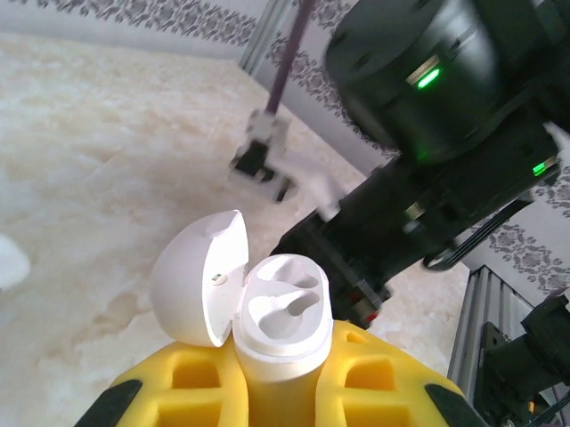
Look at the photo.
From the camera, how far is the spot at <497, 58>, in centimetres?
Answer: It's roughly 13.1cm from the lens.
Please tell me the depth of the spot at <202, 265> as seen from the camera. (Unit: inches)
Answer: I'd estimate 2.6in.
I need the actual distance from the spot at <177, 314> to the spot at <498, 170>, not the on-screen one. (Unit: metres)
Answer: Just about 0.161m.
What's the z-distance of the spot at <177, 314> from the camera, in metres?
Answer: 0.064m.
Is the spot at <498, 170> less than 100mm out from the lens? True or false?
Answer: False.
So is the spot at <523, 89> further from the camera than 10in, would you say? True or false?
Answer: False.
